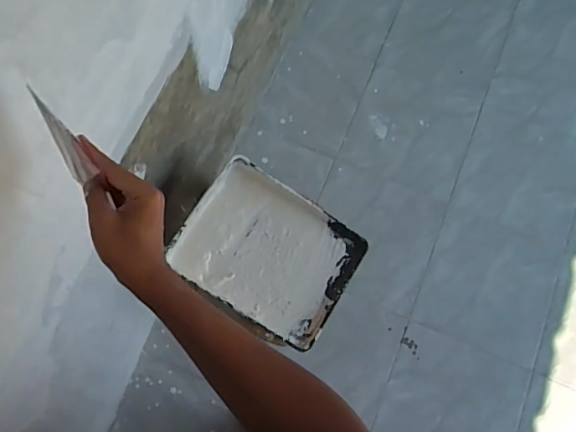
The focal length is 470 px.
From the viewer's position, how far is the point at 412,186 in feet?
4.964

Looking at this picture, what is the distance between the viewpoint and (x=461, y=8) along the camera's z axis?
1613 millimetres

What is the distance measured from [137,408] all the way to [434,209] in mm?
1069

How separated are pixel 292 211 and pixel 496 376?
32.86 inches

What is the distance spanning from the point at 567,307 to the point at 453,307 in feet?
1.126

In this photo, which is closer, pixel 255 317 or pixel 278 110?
pixel 255 317

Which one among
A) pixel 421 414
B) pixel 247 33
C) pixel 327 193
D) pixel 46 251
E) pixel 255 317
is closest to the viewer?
pixel 46 251

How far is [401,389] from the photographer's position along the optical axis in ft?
4.401

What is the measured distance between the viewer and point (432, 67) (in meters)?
1.597

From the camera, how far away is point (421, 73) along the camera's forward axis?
1595 millimetres

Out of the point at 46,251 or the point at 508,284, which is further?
the point at 508,284

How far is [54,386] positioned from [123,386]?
452 millimetres

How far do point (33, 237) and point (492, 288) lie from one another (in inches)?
49.25

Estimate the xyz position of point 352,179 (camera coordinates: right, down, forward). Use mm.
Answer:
(211, -119, 1522)

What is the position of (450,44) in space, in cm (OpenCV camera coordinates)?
(55.4, -58.6, 159.9)

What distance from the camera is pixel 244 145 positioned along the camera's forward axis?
1.512 m

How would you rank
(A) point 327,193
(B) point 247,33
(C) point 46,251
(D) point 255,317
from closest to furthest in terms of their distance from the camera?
(C) point 46,251, (D) point 255,317, (B) point 247,33, (A) point 327,193

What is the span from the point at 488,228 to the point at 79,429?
1278mm

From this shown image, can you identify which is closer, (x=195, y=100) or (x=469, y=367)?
(x=195, y=100)

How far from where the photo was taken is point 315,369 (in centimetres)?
135.5

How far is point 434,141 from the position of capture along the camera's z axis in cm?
153.3

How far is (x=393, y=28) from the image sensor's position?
1604 millimetres

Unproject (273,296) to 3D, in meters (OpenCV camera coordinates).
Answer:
(-0.031, 0.168, 0.974)
